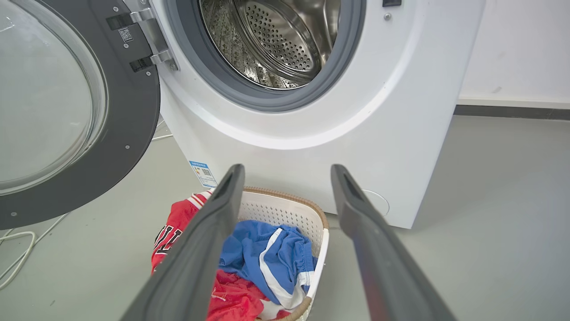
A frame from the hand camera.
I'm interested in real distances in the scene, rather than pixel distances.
point <261, 25> to point <269, 289> straight line	742 mm
farther of point <112, 199> and point <107, 122>	point <112, 199>
point <50, 93> camera range	330 mm
sensor-to-point <269, 289> distance	411 mm
